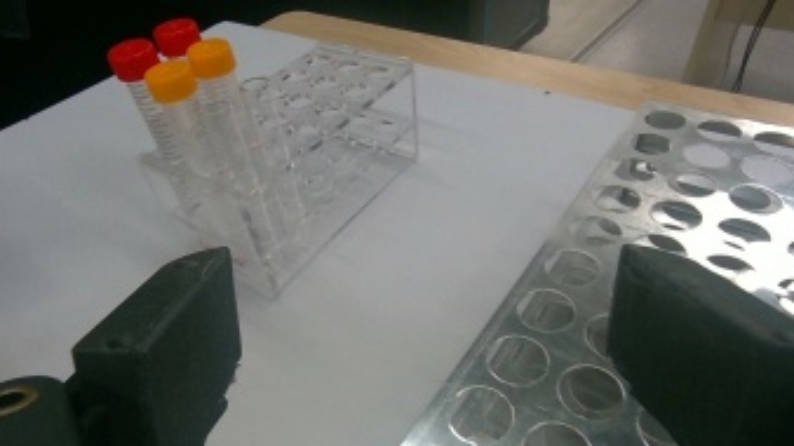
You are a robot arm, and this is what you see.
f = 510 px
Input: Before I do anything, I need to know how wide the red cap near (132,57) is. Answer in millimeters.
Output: about 21 mm
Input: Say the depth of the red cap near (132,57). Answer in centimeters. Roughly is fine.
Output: about 23 cm
